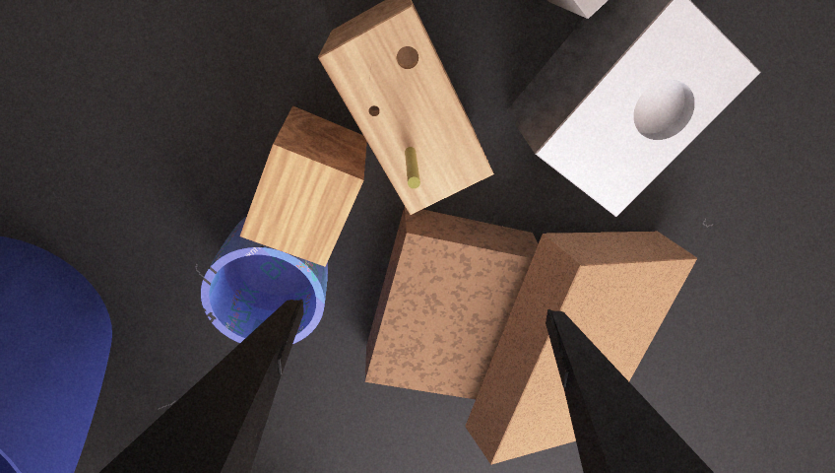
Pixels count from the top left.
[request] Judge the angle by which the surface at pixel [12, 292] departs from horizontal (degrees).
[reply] 79 deg
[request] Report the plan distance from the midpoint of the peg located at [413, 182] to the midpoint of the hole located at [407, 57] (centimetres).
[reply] 4 centimetres
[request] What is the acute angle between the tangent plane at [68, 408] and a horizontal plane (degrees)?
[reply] 82 deg
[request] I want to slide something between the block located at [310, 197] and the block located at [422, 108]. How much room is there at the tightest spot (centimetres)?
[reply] 1 centimetre
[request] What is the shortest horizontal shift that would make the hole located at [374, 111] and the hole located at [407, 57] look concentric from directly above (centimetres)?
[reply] 2 centimetres
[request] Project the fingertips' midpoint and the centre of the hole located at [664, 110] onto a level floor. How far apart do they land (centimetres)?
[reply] 11 centimetres
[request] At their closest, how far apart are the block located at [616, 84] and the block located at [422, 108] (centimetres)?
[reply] 2 centimetres
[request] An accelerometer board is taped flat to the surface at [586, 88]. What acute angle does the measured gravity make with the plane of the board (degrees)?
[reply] 1 deg
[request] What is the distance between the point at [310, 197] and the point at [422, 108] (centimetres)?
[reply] 6 centimetres
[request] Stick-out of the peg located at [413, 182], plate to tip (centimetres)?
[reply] 3 centimetres
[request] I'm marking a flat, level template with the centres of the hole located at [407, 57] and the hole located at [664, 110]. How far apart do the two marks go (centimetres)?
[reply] 10 centimetres
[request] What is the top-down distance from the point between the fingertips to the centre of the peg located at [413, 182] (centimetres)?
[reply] 3 centimetres
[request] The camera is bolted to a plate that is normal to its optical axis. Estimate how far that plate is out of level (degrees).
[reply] 28 deg
